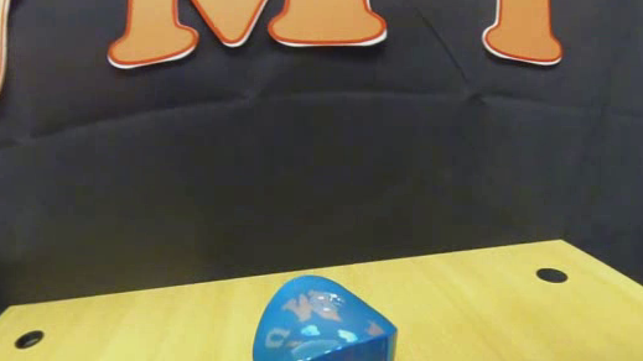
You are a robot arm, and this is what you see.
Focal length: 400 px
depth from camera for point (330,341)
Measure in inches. Approximately 2.9 in.
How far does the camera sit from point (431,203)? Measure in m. Approximately 0.647 m.
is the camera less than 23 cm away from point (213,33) Nope.
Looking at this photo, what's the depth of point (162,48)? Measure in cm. About 49.0 cm.
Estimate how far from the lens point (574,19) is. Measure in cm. It's about 55.1 cm away.
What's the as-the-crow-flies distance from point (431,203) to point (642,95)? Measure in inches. Looks like 21.6 in.
